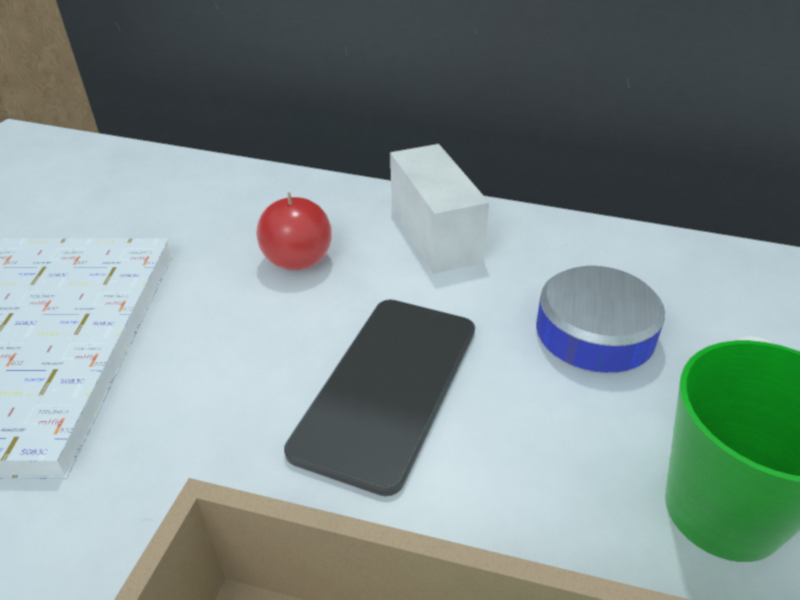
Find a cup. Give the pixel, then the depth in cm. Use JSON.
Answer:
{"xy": [752, 424], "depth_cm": 37.5}

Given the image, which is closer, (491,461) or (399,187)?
(491,461)

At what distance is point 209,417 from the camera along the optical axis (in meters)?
0.434

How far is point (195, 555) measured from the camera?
0.309 metres

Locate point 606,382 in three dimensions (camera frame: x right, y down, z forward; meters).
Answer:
(0.140, 0.056, 0.453)

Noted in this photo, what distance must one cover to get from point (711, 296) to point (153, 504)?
426 mm

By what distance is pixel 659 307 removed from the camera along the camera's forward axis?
18.04 inches

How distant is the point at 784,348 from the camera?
0.349 meters

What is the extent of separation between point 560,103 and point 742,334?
1.077 feet

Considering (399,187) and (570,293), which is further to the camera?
(399,187)

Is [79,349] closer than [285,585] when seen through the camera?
No

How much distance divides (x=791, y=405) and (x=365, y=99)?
568 mm

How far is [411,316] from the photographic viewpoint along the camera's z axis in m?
0.495

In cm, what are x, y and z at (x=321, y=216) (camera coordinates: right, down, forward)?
(-6.2, -6.6, 53.1)

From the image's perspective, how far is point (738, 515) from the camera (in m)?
0.321

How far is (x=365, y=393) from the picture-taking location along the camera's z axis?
17.20 inches

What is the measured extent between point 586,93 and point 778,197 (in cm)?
22.6

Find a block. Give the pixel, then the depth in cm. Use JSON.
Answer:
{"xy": [439, 208], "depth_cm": 51.6}

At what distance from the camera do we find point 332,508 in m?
0.381
